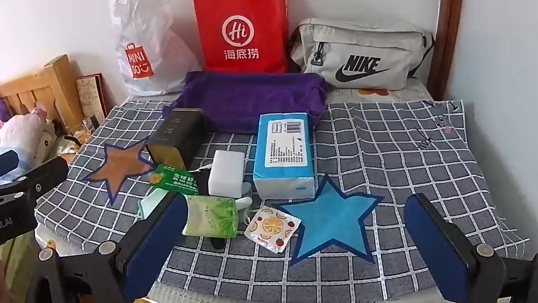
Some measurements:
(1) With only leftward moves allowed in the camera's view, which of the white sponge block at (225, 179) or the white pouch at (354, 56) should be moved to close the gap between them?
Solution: The white pouch
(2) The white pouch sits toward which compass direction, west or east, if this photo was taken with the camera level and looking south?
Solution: West
